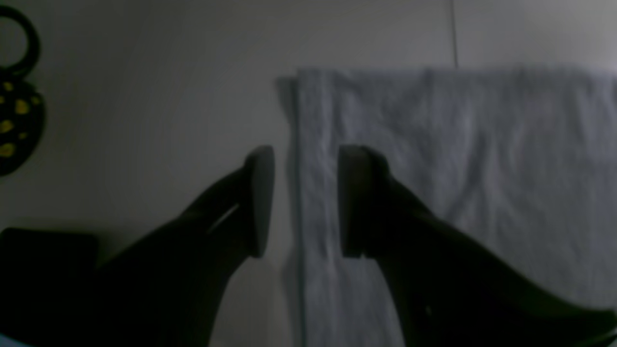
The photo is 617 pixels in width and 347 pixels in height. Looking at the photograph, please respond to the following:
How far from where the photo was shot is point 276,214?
0.658ft

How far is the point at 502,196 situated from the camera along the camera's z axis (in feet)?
0.632

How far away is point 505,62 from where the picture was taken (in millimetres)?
208

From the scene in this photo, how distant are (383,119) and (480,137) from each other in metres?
0.075

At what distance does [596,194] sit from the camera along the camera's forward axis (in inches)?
7.49

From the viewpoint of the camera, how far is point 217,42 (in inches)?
8.63

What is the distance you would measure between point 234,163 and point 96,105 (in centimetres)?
13.0

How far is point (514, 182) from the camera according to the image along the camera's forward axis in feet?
0.636

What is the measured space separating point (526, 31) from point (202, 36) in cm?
26.9

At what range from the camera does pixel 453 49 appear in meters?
0.212

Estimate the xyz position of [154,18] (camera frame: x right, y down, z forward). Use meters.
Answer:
(-0.139, -0.138, 0.226)

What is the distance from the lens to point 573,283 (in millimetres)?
183

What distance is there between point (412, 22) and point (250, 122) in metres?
0.157

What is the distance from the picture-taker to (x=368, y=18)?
0.712ft

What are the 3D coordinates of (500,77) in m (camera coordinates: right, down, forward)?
(0.149, -0.078, 0.206)

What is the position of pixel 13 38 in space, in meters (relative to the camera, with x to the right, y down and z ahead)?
(-0.255, -0.117, 0.214)

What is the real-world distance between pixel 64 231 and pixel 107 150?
68mm

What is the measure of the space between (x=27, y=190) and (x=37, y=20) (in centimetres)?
15.5
